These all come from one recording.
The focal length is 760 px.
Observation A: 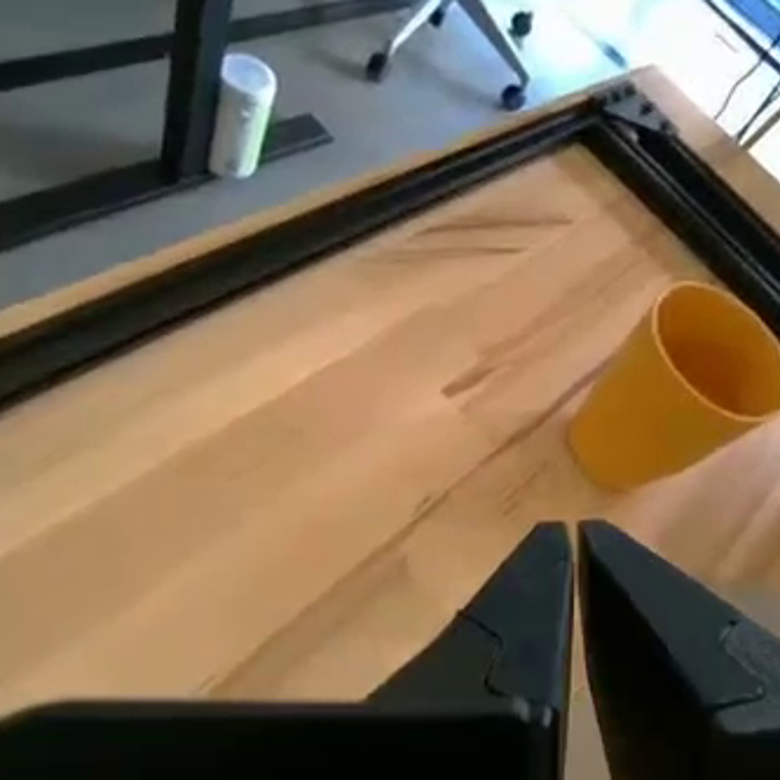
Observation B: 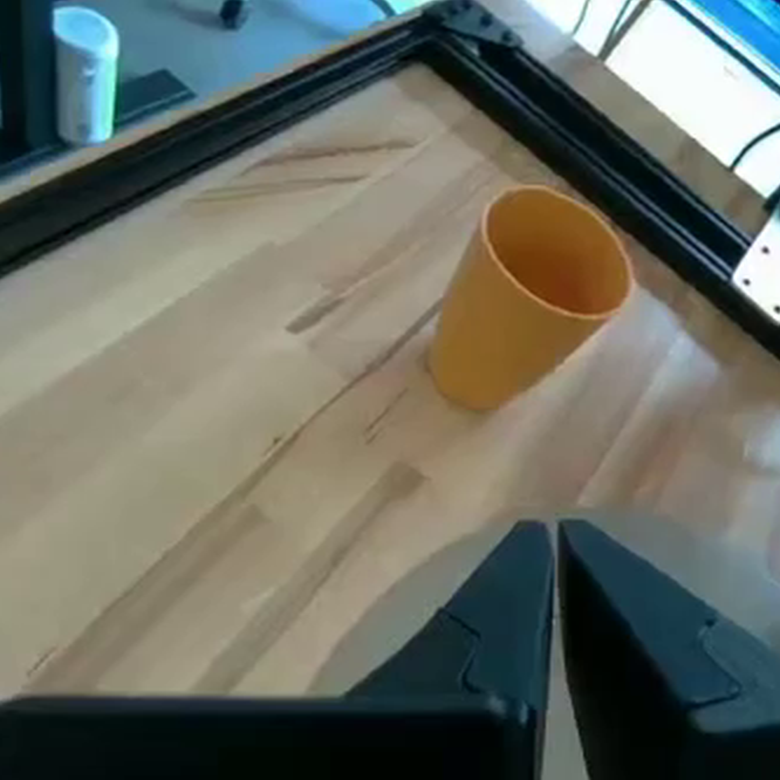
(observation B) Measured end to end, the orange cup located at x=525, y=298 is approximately 0.118 m.
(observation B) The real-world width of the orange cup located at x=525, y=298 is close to 0.069 m.
